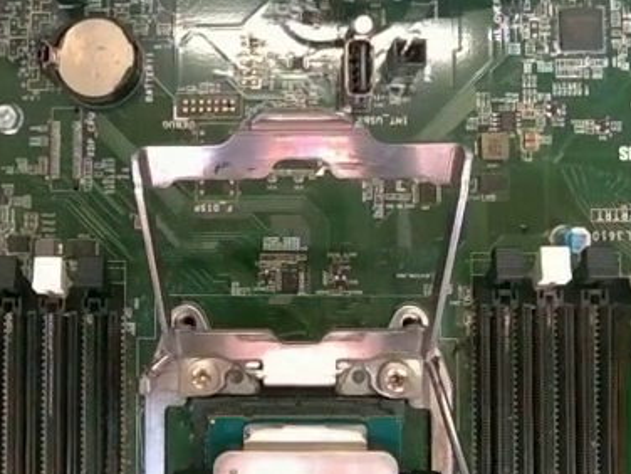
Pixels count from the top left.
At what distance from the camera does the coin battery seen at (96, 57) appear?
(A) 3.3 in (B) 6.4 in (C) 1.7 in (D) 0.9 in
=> (B)
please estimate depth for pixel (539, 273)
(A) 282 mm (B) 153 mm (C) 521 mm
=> (B)
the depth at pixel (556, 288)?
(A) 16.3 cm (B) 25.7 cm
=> (A)
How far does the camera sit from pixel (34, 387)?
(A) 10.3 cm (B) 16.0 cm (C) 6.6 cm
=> (B)
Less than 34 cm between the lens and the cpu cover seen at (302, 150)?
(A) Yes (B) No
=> (A)
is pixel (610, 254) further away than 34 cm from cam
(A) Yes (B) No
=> (B)
